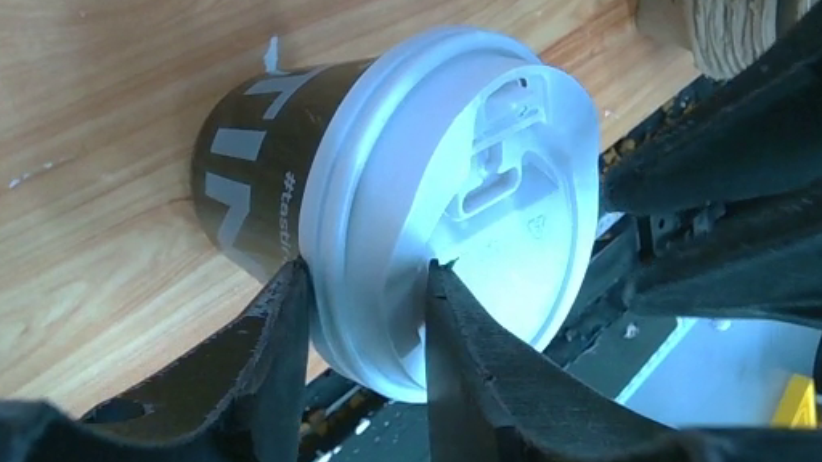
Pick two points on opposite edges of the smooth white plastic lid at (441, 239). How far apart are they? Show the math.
Real size ≈ 8.3 cm
Endpoints: (389, 397), (508, 39)
Size in the image = √((508 - 389)² + (397 - 39)²) = 377 px
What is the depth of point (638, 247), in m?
0.40
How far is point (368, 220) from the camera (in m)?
0.14
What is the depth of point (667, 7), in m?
0.34
